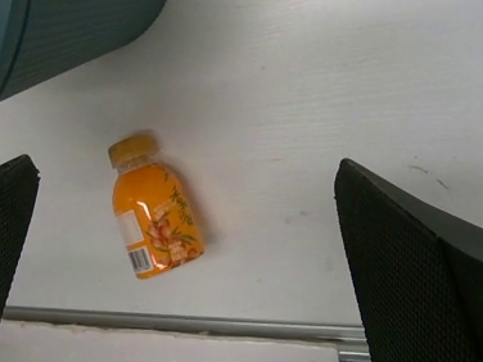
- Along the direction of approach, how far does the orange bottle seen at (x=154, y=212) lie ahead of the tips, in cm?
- Something like 11.6cm.
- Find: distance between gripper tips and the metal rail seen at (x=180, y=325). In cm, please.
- 41.1cm in a straight line.
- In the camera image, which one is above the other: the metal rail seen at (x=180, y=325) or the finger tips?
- In the camera image, the finger tips are above the metal rail seen at (x=180, y=325).
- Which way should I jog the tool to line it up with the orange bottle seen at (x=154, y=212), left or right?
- left
